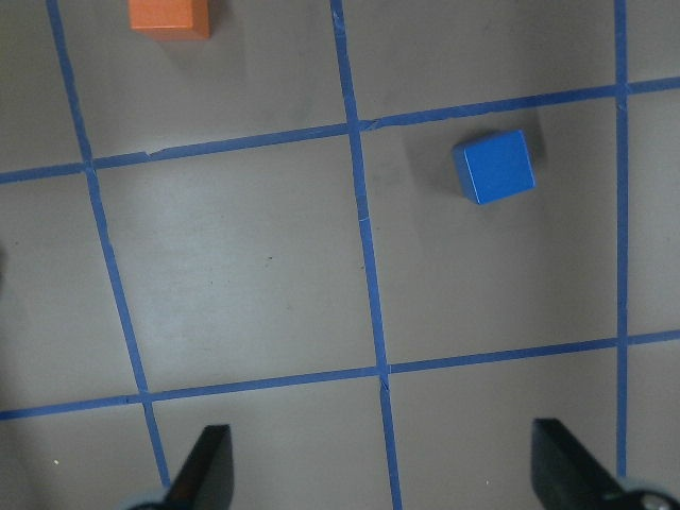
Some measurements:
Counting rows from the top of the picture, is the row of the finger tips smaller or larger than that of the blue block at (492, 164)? The row number is larger for the finger tips.
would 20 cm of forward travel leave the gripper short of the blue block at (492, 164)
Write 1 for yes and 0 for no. 1
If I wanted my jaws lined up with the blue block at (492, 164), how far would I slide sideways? 109 mm to the right or so.
